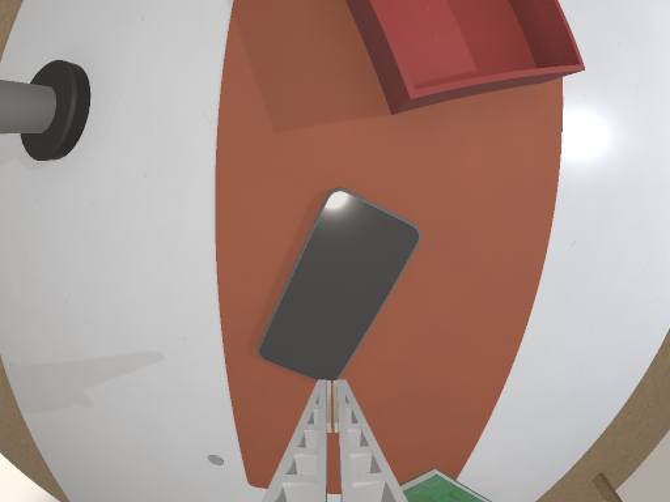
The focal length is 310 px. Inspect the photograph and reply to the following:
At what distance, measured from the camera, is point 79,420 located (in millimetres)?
274

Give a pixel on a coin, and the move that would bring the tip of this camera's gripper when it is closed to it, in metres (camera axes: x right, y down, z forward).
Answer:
[216,459], offset (-0.133, 0.174, 0.139)

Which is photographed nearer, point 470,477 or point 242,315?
point 242,315

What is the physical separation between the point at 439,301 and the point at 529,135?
14.7 cm

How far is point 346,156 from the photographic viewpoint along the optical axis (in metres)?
0.193

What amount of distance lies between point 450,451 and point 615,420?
7.655ft

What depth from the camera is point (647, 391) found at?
1.231 meters

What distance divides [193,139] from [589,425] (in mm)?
587

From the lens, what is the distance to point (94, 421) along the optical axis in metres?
0.271

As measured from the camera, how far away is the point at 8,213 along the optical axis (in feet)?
0.646

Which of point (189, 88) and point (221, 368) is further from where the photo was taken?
point (221, 368)

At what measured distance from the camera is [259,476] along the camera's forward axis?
0.283 m

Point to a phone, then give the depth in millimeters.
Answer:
(338, 285), 208 millimeters

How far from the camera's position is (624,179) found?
0.195m

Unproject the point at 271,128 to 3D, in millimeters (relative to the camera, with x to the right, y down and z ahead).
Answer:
(-42, -80, 187)

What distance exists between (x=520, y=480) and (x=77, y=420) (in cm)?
65.1

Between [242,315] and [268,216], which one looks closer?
[268,216]

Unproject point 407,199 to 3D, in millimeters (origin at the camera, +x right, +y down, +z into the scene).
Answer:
(49, -35, 201)

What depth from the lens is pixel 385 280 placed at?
20.7cm
